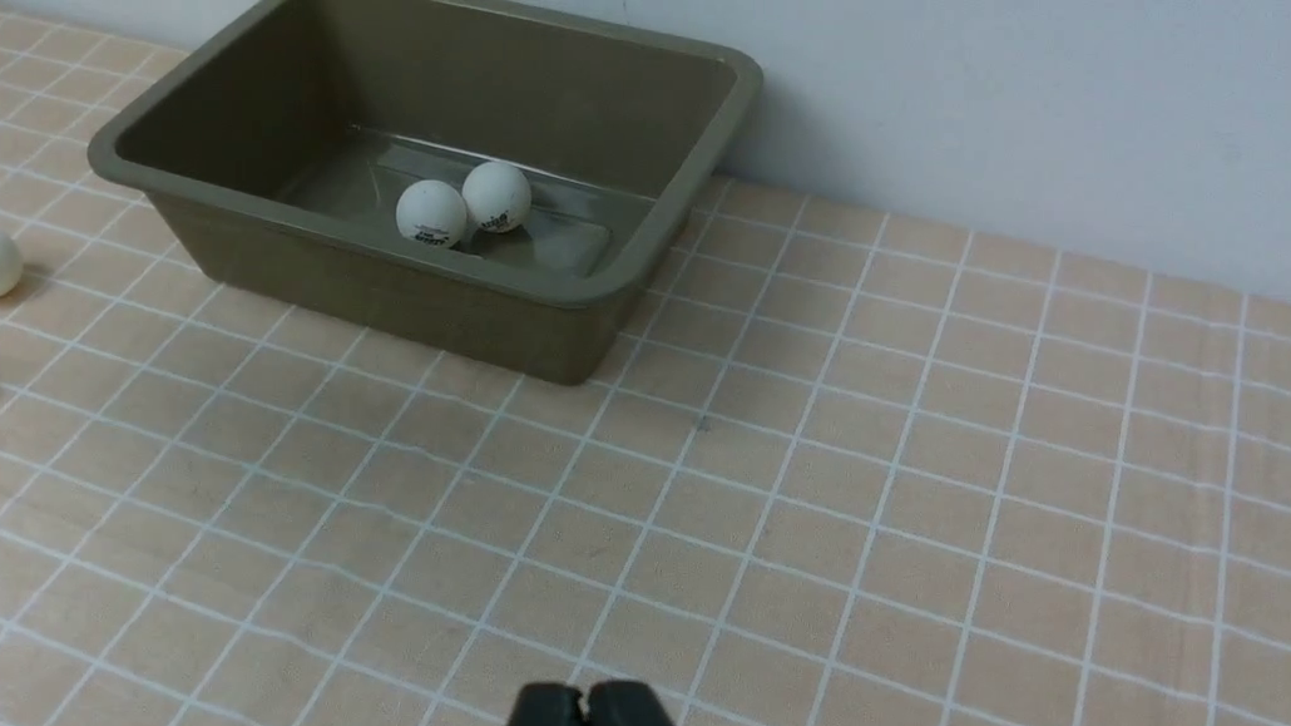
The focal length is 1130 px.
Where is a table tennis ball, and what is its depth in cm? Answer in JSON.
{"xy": [498, 192], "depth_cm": 64.3}
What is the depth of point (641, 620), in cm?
49.2
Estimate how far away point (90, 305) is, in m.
0.643
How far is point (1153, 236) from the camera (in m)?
0.621
